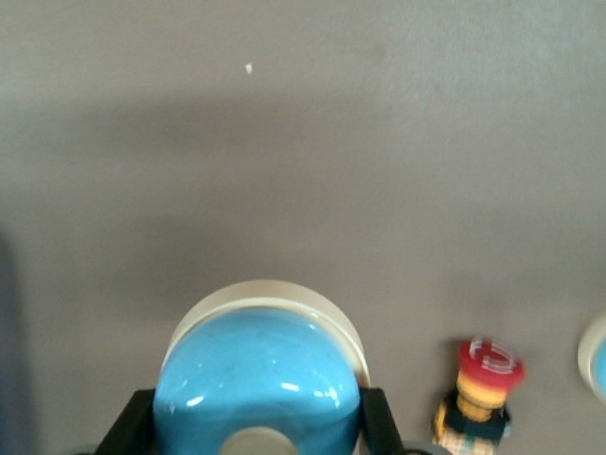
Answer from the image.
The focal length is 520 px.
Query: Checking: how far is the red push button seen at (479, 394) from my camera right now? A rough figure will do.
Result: That's 30 centimetres.
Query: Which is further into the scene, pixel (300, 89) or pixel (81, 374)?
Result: Pixel (81, 374) sits farther back.
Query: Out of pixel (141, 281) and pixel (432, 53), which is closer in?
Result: Pixel (432, 53) is nearer.
